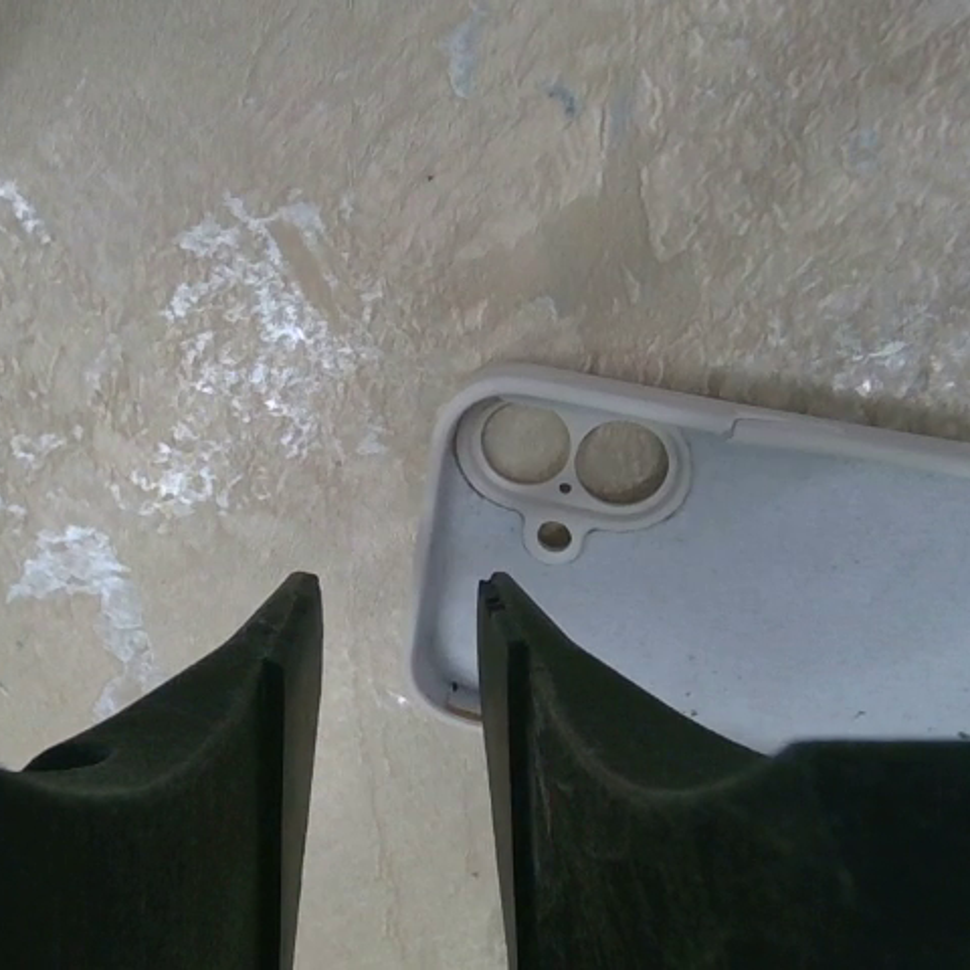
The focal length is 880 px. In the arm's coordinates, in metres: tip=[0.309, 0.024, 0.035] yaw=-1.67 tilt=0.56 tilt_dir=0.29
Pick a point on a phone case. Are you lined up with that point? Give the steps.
Phone case: pixel (859, 580)
Going straight down, the gripper lands at: (430, 528)
Offset right in the picture ~ 0.081 m
Offset up in the picture ~ -0.004 m
Picture right, in the arm's axes = (cos(yaw), sin(yaw)) = (cos(-1.67), sin(-1.67)) = (-0.099, -0.995)
Picture up, in the arm's axes = (-sin(yaw), cos(yaw)) = (0.995, -0.099)
Move = offset right * picture right + offset up * picture up = 0.081 * (-0.099, -0.995) + (-0.004) * (0.995, -0.099) = (-0.012, -0.080) m
Target = tip + move = (0.309, 0.024) + (-0.012, -0.080) = (0.297, -0.056) m
Length of the move = sqrt((-0.012)**2 + (-0.080)**2) = 0.081 m
Lined up (within 0.02 m)? 0.081 >= 0.02, so no
